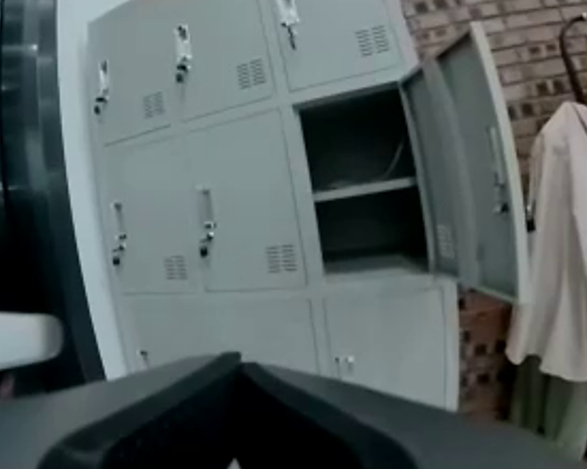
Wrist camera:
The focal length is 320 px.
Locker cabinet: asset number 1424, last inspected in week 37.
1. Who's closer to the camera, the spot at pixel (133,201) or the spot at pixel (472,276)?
spot at pixel (472,276)
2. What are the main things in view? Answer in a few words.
Grey lockers, brick wall, hanging clothes
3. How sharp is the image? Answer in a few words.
Slightly blurry and soft
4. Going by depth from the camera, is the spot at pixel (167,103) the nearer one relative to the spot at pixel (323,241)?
yes
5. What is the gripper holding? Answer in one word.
Nothing
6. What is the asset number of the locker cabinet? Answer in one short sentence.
The locker cabinet's asset number is 1424.
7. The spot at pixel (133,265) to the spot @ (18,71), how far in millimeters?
674
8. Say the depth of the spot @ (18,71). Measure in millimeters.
639
